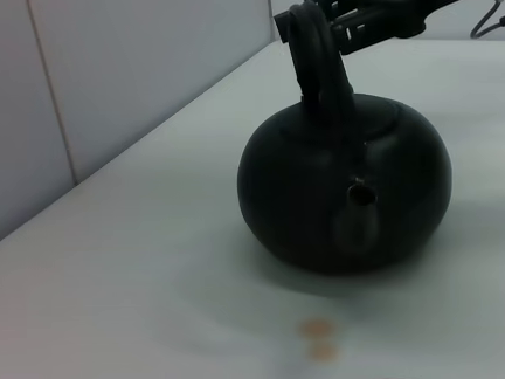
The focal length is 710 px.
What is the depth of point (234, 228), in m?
0.503
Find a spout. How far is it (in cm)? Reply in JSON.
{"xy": [357, 222], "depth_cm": 37.7}
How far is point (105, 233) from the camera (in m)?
0.516
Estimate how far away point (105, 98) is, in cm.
62.1
